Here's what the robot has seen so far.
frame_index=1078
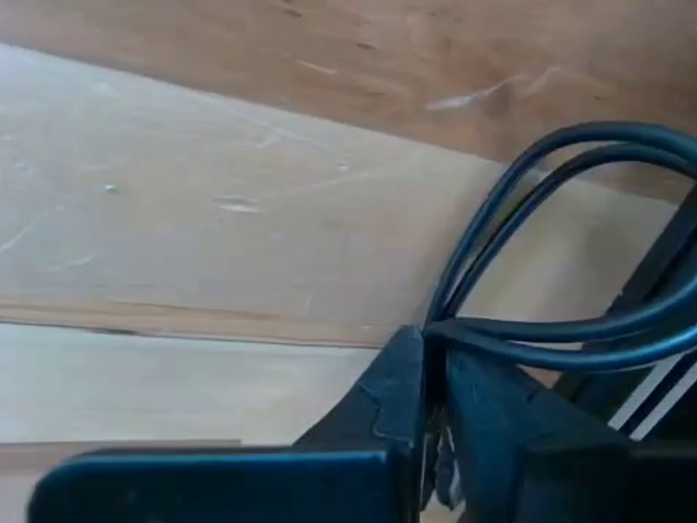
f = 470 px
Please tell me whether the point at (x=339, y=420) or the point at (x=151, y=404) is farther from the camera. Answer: The point at (x=151, y=404).
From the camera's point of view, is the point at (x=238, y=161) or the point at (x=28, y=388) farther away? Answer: The point at (x=28, y=388).
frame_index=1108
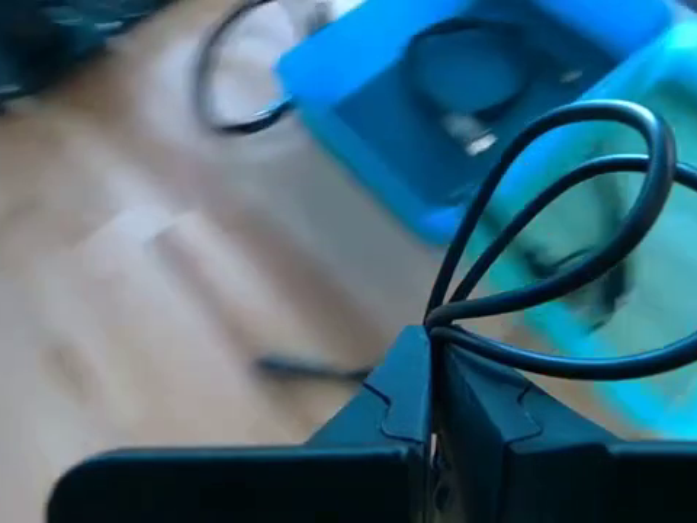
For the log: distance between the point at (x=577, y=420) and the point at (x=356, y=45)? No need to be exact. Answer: 400 mm.
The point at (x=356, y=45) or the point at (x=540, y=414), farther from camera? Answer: The point at (x=356, y=45).
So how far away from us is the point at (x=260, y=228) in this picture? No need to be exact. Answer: 387 mm.
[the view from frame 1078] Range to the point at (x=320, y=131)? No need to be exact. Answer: 89 mm.
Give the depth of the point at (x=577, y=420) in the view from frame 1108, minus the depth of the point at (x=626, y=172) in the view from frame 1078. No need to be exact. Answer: -42 mm.
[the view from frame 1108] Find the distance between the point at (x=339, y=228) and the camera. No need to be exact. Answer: 377 mm.
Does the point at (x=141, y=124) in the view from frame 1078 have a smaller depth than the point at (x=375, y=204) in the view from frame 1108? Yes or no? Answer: Yes.
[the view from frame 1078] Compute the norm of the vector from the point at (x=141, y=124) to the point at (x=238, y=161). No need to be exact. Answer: 17 mm.
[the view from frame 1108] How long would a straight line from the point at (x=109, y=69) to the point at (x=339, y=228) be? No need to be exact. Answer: 298 mm.
